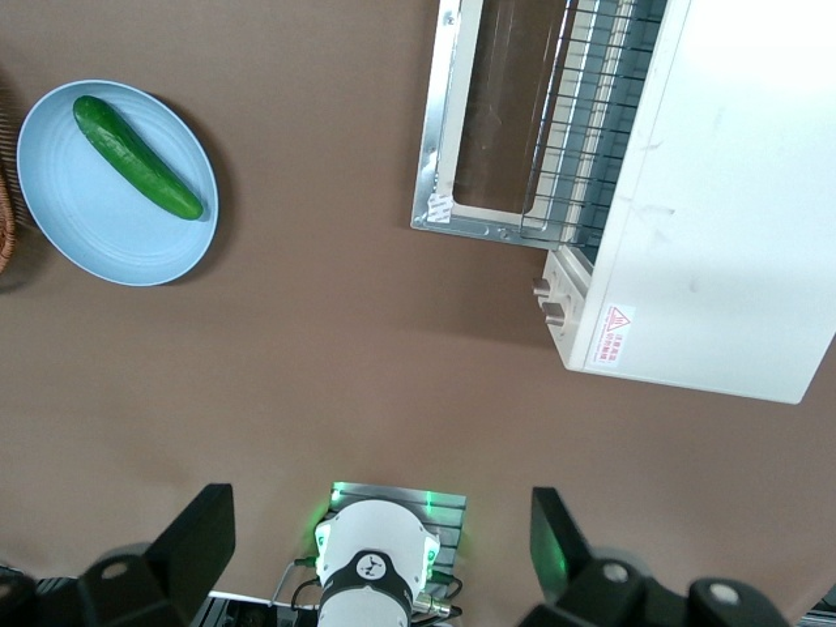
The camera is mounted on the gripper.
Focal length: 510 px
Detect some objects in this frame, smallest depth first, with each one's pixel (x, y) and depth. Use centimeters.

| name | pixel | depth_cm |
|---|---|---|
| white toaster oven | [672, 163] | 35.3 |
| green cucumber | [105, 128] | 52.5 |
| brown wicker basket | [7, 216] | 57.9 |
| light blue plate | [89, 213] | 59.2 |

